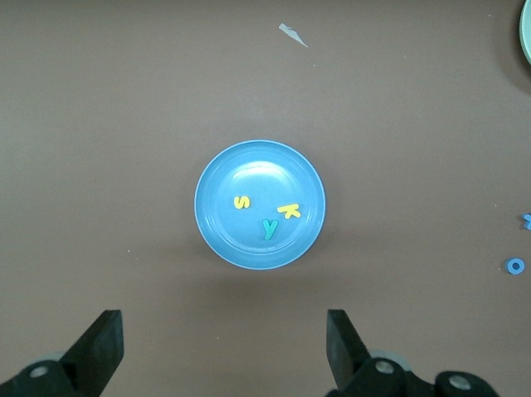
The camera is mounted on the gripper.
Q1. how far should the hand go to the side and up or down to be in front of the blue plate at pixel column 254, row 169
Answer in cm.
A1. right: 2.0cm; up: 5.5cm

